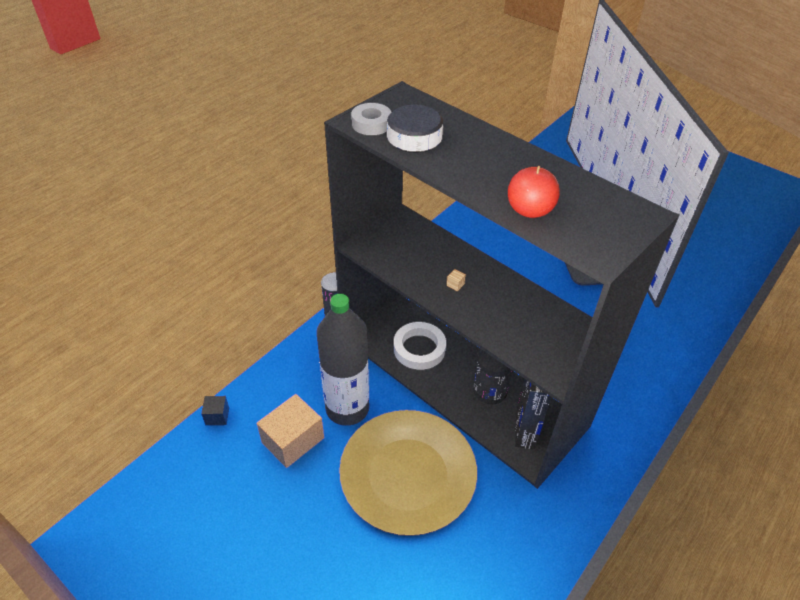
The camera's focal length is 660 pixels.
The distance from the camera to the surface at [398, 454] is 4.1 feet.
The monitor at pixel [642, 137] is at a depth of 4.4 feet.
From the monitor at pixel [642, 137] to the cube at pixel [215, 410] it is 3.3 feet.
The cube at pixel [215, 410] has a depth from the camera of 4.1 feet.
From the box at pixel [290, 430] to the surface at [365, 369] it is 0.6 feet.
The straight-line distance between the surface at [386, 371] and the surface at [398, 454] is 0.6 feet.
